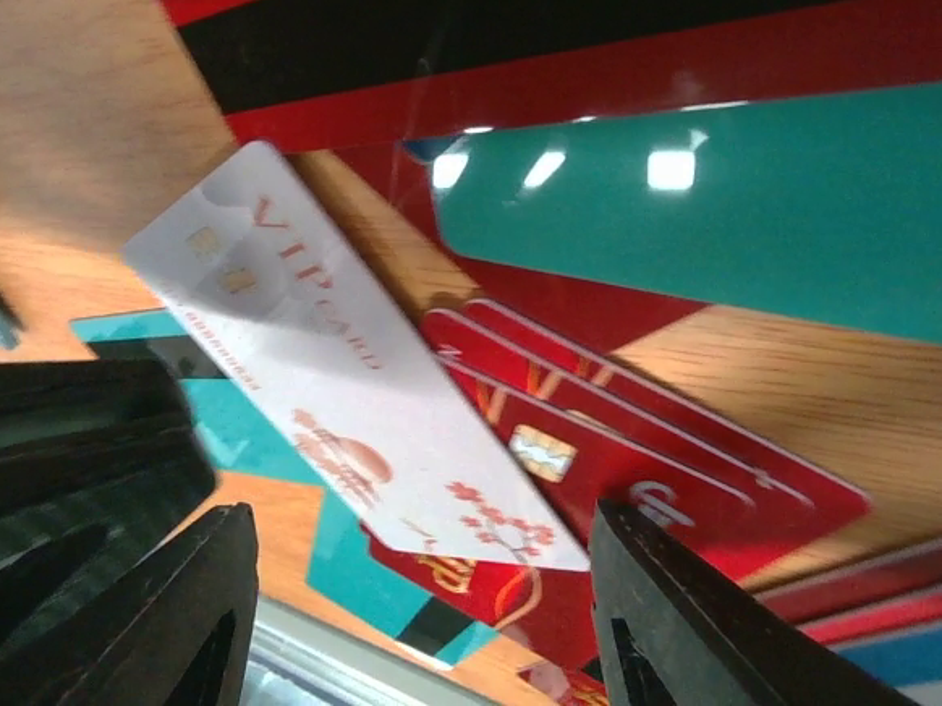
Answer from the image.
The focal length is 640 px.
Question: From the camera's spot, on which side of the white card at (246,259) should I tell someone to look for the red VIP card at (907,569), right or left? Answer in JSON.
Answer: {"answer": "right"}

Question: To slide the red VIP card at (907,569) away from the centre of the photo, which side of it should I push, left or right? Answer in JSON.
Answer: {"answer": "left"}

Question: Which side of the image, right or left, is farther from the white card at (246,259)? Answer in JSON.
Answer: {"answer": "right"}

